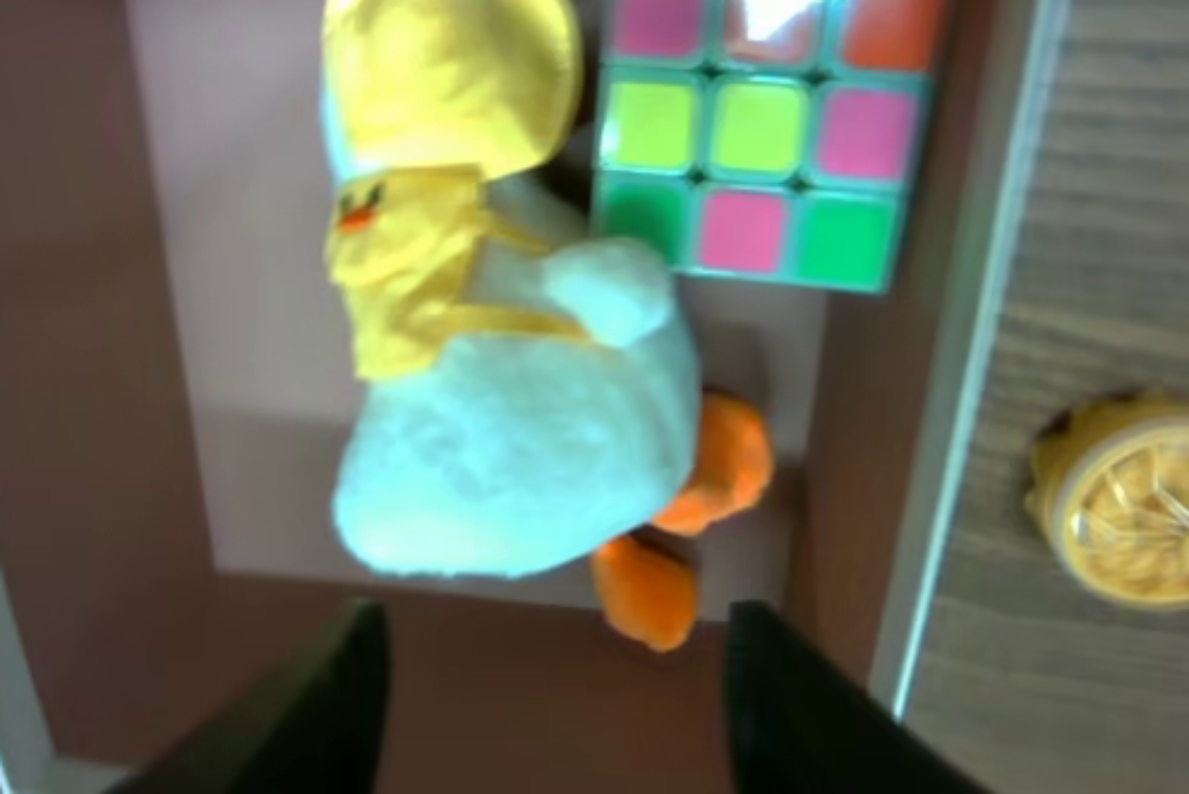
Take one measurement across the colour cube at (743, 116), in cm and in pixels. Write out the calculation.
True size ≈ 5.7 cm
Edges: (601, 105), (921, 131)
Size in the image = √((921 - 601)² + (131 - 105)²) = 321 px
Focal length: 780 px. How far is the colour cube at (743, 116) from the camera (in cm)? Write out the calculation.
Depth = focal length · true size / size in the image = 780 · 5.7 / 321 = 13.9 cm
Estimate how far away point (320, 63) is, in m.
0.20
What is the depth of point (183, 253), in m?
0.23
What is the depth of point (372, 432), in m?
0.15
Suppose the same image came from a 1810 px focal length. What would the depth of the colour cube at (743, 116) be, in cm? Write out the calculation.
Depth = focal length · true size / size in the image = 1810 · 5.7 / 321 = 32.1 cm
